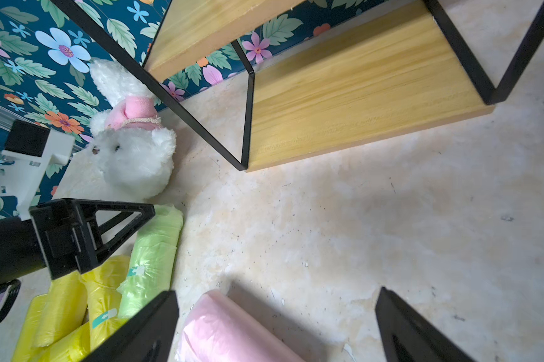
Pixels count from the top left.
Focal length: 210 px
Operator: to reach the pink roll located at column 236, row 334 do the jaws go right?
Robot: No
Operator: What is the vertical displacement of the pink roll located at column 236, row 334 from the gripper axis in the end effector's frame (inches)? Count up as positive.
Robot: -4.4
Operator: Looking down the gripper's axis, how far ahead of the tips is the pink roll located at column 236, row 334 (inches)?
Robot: 2.0
